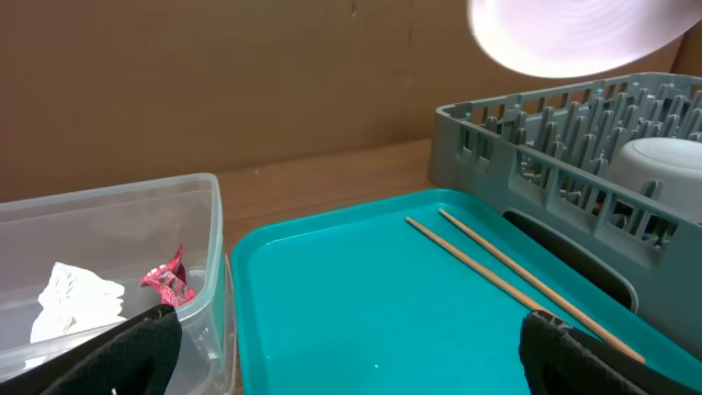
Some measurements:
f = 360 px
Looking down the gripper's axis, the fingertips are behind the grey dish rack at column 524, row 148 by 0.287 m.
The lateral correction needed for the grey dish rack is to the right.
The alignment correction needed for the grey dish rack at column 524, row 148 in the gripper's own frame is 0.181 m right and 0.044 m down.
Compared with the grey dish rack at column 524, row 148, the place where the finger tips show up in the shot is lower.
